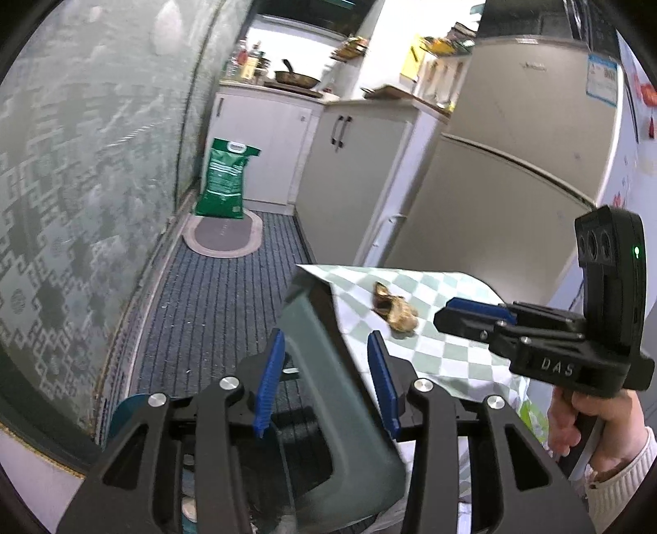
From the camera's viewpoint, the closer of point <227, 224> and point <290, 400> is point <290, 400>.
Of point <426, 81> and point <237, 429>, the one in front from the camera's view is point <237, 429>.
The depth of point <216, 170> exceeds that of point <537, 327> by 997 mm.
Point <310, 70> sits 1368 mm from the camera.
